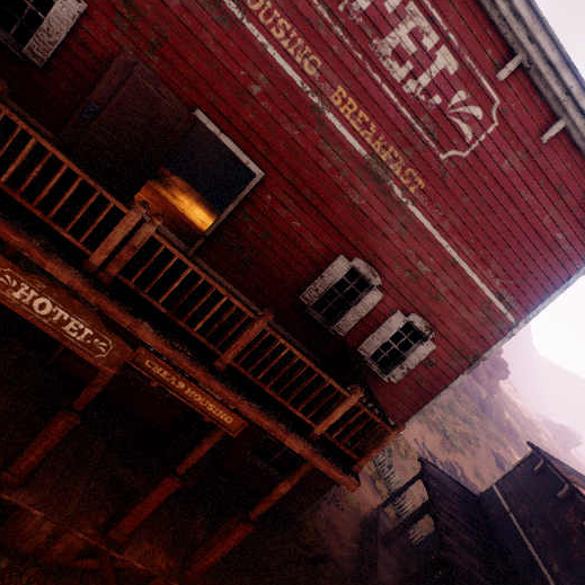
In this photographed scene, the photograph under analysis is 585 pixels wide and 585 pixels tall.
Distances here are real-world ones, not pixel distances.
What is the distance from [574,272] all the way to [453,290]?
3032mm

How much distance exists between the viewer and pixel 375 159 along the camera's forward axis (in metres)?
7.47

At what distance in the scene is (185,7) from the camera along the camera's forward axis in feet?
20.1

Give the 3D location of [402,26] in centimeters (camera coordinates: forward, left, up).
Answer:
(671, -208, 506)

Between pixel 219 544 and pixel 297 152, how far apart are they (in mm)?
7549

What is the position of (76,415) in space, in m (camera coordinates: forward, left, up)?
(5.48, 3.32, -1.87)

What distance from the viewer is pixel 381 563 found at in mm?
12369

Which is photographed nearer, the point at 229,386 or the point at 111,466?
the point at 229,386

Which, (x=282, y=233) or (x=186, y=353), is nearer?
(x=186, y=353)

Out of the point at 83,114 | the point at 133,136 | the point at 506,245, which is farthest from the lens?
the point at 506,245

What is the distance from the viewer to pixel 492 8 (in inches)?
264

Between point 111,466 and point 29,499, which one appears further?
point 111,466

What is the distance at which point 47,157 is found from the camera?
3937mm

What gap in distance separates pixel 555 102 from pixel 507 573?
12.0 meters

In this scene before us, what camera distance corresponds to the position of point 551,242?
8641 millimetres

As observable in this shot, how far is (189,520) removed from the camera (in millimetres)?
7834

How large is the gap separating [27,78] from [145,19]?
2394 mm

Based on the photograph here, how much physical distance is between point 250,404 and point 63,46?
22.9ft

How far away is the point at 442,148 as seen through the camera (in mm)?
7574

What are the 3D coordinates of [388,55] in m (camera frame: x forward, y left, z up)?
(6.84, -1.84, 4.58)

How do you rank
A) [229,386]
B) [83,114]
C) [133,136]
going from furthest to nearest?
[133,136] > [83,114] > [229,386]

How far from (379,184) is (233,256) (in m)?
3.46

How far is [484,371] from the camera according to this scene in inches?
2144
